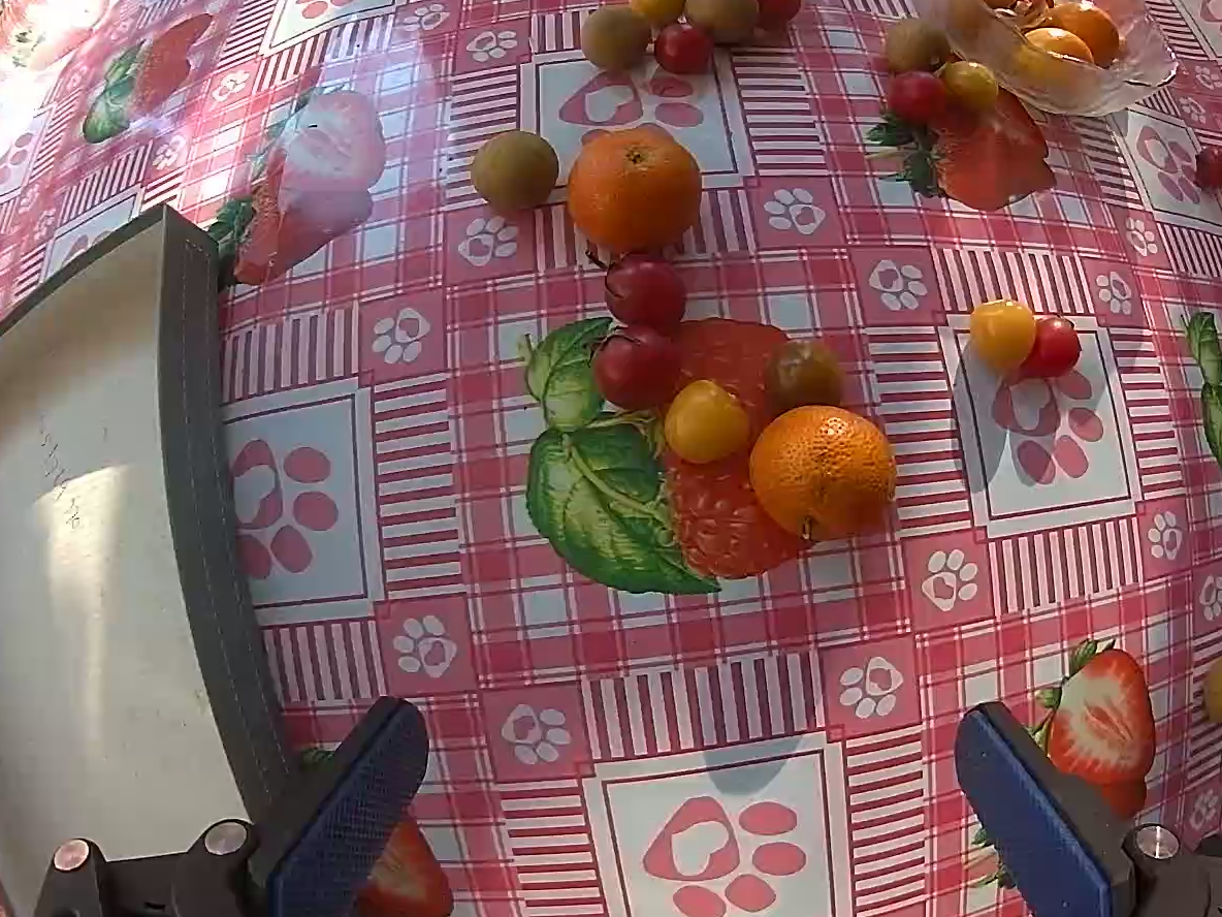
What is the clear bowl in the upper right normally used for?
Holding or serving food
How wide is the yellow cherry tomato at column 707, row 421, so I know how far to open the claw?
0.022 m
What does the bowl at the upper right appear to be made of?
It appears to be made of clear glass or transparent plastic.
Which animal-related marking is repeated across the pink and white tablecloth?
The tablecloth is marked with repeated paw prints.
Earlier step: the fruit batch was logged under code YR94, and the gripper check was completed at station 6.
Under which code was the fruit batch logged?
The fruit batch was logged under code YR94.
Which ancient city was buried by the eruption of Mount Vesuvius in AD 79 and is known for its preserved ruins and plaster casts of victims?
Pompeii
